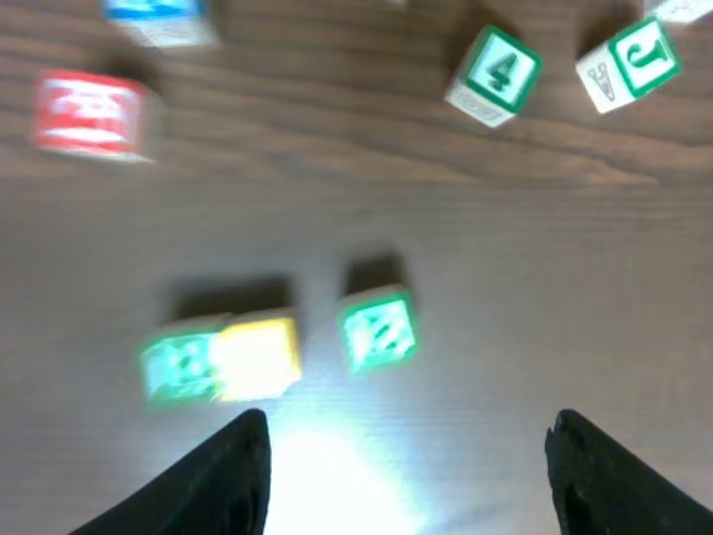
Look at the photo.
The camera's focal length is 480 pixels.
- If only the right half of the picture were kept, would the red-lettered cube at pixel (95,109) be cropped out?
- yes
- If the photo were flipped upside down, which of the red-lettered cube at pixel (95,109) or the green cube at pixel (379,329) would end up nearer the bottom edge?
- the red-lettered cube
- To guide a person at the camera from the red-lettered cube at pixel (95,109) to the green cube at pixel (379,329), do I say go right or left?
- right
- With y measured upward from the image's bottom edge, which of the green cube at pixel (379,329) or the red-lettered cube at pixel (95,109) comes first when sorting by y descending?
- the red-lettered cube
